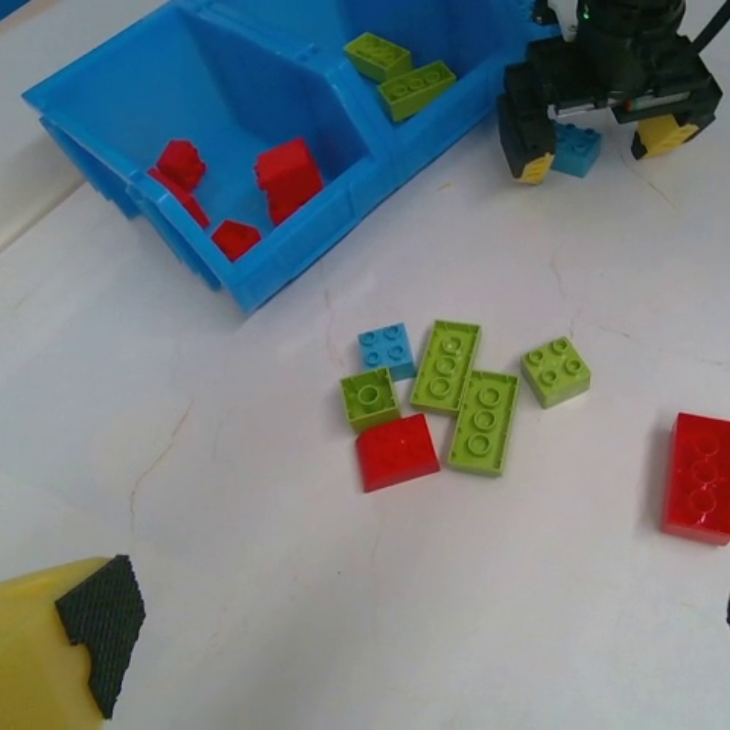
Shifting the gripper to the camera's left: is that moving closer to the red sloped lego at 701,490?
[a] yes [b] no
[b]
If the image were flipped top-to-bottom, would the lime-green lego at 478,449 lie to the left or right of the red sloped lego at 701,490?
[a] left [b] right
[a]
